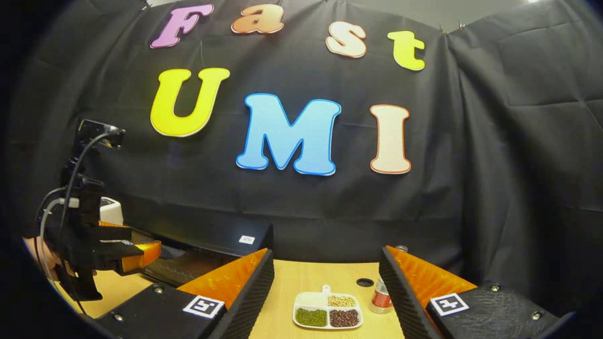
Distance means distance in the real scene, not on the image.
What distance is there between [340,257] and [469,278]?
519 mm

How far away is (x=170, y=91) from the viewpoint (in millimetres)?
683

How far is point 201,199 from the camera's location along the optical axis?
2.269 feet

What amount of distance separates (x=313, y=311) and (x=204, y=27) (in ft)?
3.86

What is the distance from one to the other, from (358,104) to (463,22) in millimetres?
1028

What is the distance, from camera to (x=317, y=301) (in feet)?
1.37

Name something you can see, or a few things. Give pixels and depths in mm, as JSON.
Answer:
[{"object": "oven", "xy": [209, 249], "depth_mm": 358}]

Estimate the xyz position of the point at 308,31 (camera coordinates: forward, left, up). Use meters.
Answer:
(0.719, -0.010, 0.636)

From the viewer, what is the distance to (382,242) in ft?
2.25

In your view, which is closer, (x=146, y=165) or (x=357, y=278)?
(x=357, y=278)

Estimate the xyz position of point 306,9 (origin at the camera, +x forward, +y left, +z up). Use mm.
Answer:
(722, 5, 812)

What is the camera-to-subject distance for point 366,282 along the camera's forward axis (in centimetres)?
51.4

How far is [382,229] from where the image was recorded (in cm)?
69.5

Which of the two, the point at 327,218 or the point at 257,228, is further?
the point at 327,218

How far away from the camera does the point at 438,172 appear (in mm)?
716

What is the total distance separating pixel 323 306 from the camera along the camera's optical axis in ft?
1.30

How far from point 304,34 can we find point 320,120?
0.43m
